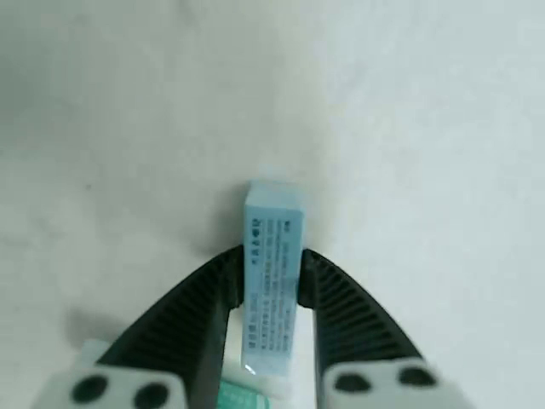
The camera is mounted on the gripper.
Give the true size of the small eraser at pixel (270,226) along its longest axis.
approx. 0.075 m
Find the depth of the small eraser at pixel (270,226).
approx. 0.120 m
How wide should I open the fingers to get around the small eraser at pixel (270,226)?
approx. 0.018 m
